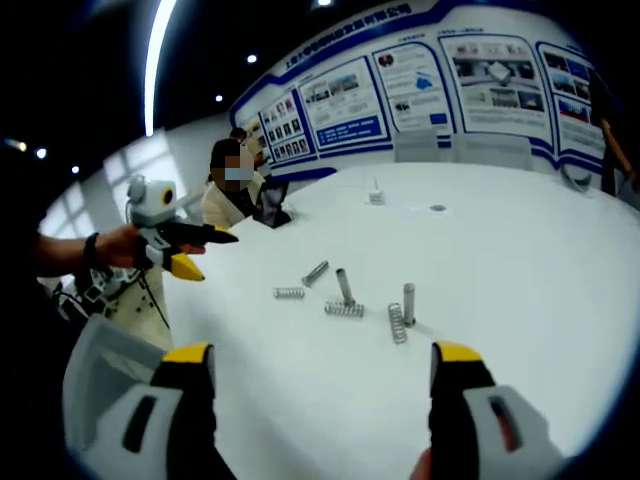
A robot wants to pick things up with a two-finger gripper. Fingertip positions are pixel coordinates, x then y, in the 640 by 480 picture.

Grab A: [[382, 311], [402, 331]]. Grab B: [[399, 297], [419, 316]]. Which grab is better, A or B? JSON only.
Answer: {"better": "B", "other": "misses"}

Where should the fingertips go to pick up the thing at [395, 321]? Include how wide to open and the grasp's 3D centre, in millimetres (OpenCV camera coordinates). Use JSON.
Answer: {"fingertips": [[386, 312], [424, 295]], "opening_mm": 50, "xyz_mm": [92, 62, 216]}

